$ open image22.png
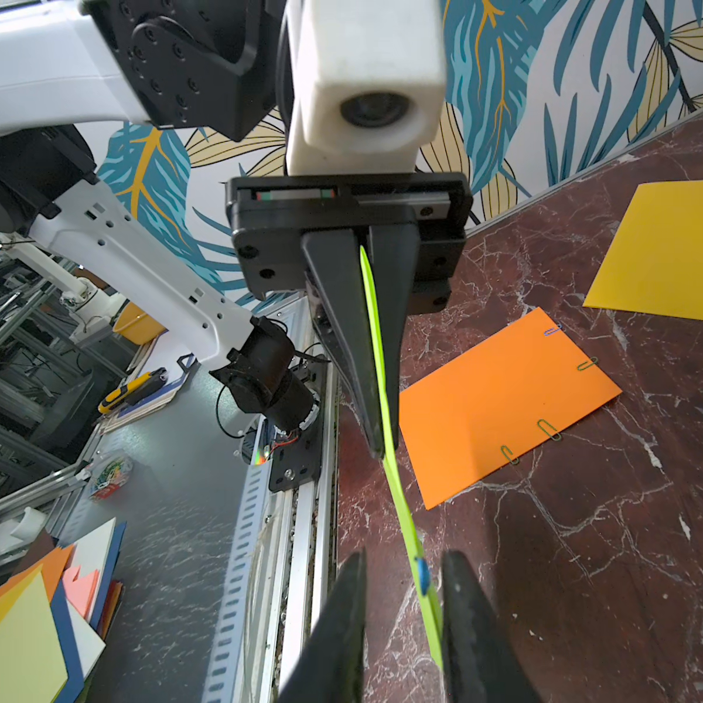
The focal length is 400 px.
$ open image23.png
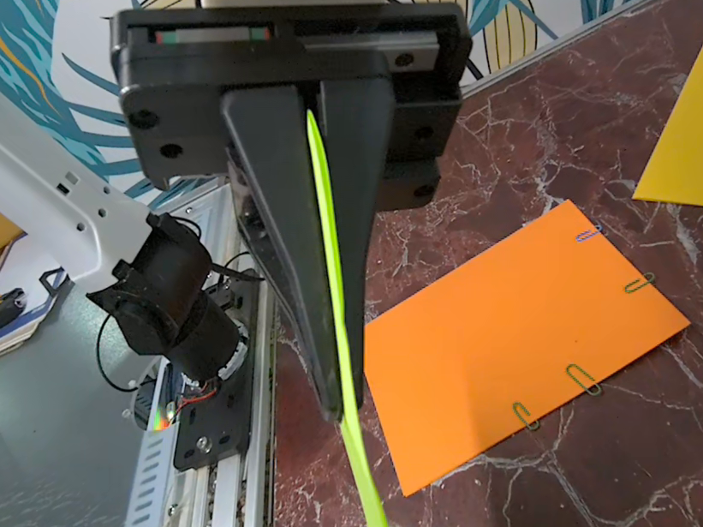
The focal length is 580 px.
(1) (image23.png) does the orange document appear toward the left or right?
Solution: right
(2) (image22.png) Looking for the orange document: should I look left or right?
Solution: right
